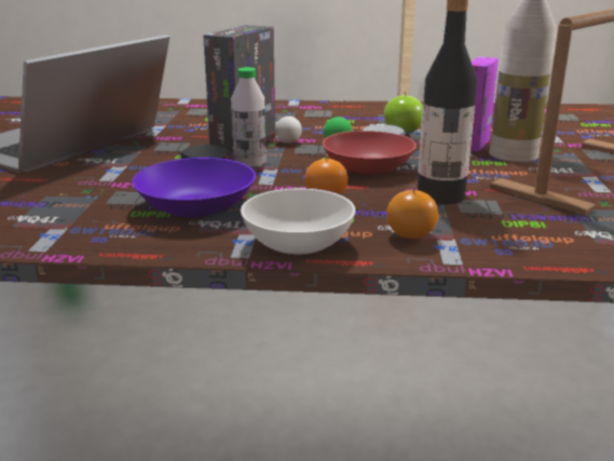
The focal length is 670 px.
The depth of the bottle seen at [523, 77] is 1.17 metres.
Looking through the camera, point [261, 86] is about 1.32 metres away.
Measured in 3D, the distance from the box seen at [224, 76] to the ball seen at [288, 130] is 0.16 metres.
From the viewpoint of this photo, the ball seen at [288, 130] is 1.30 metres away.
